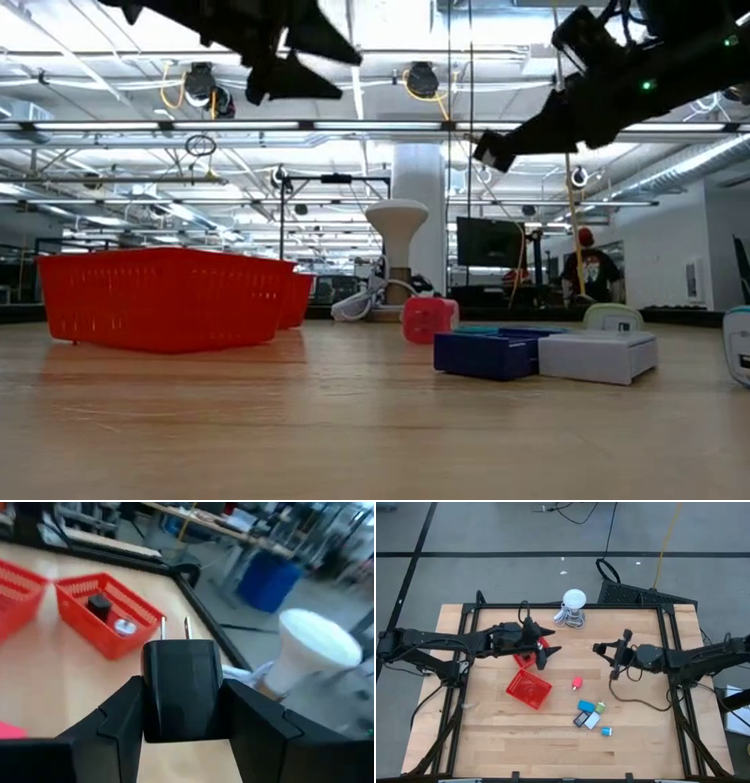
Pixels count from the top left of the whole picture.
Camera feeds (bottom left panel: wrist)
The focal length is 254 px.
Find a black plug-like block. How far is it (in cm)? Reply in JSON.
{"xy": [181, 688], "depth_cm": 9.2}
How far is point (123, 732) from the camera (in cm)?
6.4
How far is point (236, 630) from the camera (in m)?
2.528
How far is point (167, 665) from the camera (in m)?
0.095
